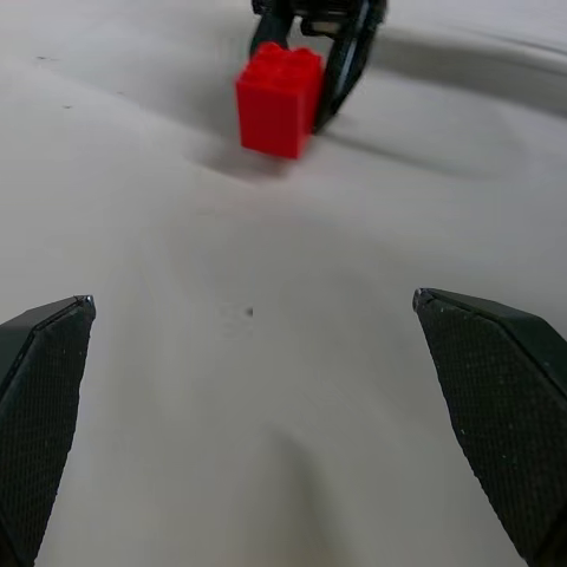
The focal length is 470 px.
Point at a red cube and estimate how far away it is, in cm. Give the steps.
Position in the image: (281, 102)
Edges: (264, 154), (285, 47)
Apparent size = √((285 − 264)² + (154 − 47)²) = 109 px
Actual size ≈ 4.9 cm
Depth = focal length × actual size / apparent size = 470 × 4.9 / 109 = 21.1 cm
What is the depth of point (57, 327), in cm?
8.1
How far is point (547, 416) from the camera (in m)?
0.063
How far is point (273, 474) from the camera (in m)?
0.140
